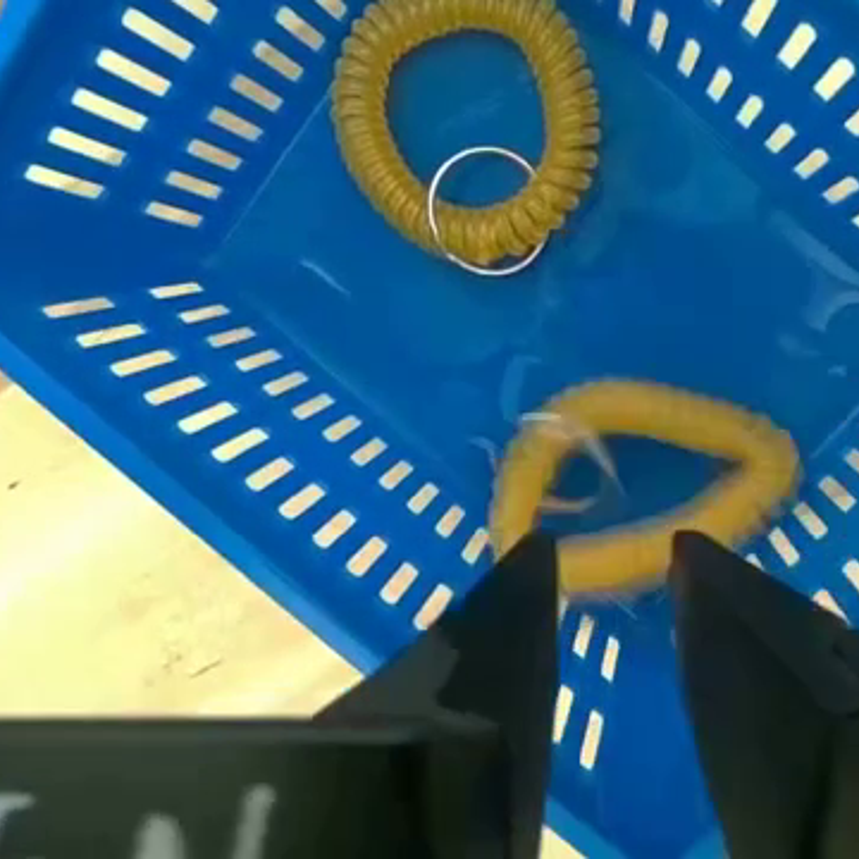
### To make the centring error on the orange spring keychain at (650,478) worse, should the camera be rotated right or left?
left

### Which side of centre would the orange spring keychain at (650,478) appear on in a copy of this photo wrongly mirrored left-to-right twice, right or left?
right

